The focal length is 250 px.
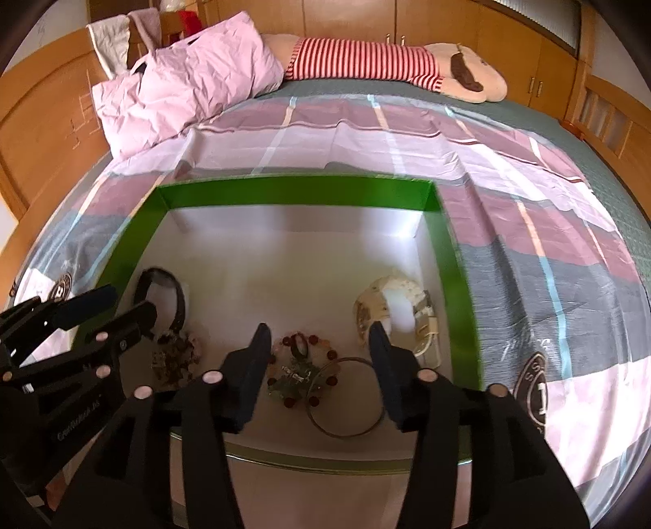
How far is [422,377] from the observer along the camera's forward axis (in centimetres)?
7.3

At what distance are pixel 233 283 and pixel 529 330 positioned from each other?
0.271m

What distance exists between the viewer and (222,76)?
18.71 inches

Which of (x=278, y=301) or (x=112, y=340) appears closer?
(x=112, y=340)

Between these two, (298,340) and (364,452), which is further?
(298,340)

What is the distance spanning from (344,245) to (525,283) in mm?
207

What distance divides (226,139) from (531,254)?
1.758 ft

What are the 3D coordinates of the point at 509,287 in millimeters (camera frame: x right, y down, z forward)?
(181, 21, 191)

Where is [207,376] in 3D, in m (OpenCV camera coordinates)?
(-0.038, 0.037, 0.072)

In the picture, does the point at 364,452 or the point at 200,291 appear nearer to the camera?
the point at 364,452

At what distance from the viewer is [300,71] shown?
672mm

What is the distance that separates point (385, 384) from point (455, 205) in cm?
27.0

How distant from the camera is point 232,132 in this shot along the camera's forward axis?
0.438 m

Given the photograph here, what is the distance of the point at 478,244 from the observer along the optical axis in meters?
0.238

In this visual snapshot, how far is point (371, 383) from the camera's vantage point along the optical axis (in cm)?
16.8

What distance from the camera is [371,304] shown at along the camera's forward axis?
0.535 ft

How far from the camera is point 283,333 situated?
0.195m

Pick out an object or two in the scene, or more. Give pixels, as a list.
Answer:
- thin metal bangle [346,399]
- cream-coloured watch [390,309]
